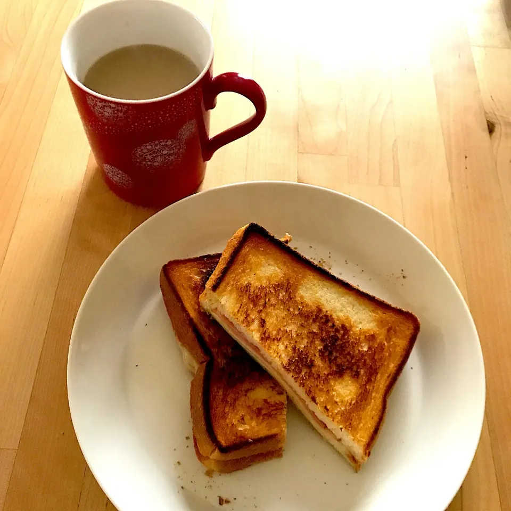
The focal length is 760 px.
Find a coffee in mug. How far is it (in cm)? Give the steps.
Position in the image: (141, 72)
Edges: (83, 78), (198, 68)
Size in pixels = √((198 − 83)² + (78 − 68)²) = 115 px
True size ≈ 6.5 cm
Depth = focal length × true size ÷ size in pixels = 760 × 6.5 ÷ 115 = 43.0 cm
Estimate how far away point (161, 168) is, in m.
0.431
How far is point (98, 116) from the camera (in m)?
0.398
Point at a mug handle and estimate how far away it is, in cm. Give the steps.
Position in the image: (244, 125)
Edges: (209, 159), (243, 76)
Size in pixels = √((243 − 209)² + (159 − 76)²) = 90 px
True size ≈ 4.9 cm
Depth = focal length × true size ÷ size in pixels = 760 × 4.9 ÷ 90 = 41.4 cm
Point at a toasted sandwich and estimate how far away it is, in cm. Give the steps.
Position in the image: (312, 336)
Edges: (227, 245), (385, 411)
Size in pixels = √((385 − 227)² + (411 − 245)²) = 229 px
True size ≈ 12.6 cm
Depth = focal length × true size ÷ size in pixels = 760 × 12.6 ÷ 229 = 41.8 cm
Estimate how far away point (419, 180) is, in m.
0.504
